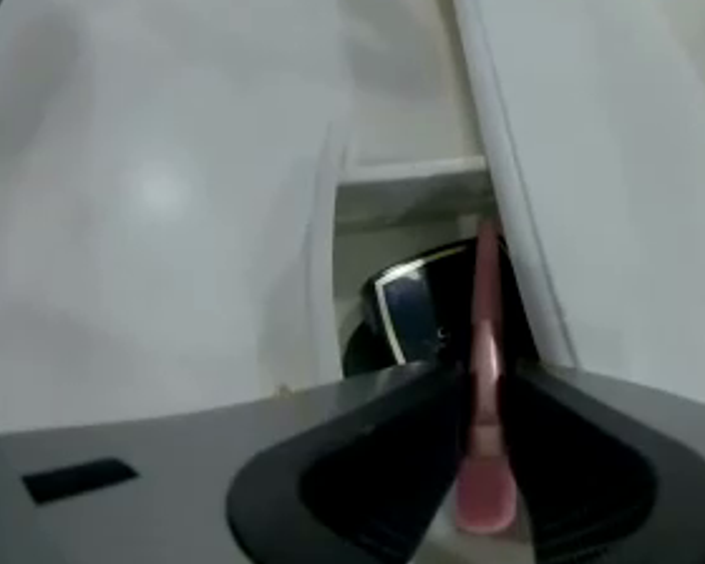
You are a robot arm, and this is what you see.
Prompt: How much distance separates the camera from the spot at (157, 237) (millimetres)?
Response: Roughly 206 millimetres.

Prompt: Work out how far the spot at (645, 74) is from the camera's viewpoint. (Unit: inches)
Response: 4.4 inches.

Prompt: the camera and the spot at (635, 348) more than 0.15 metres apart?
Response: Nope.

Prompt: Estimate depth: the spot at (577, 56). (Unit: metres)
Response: Approximately 0.111 metres.

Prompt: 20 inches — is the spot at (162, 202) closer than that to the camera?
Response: Yep.

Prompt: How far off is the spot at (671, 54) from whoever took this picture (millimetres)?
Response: 114 millimetres, roughly.

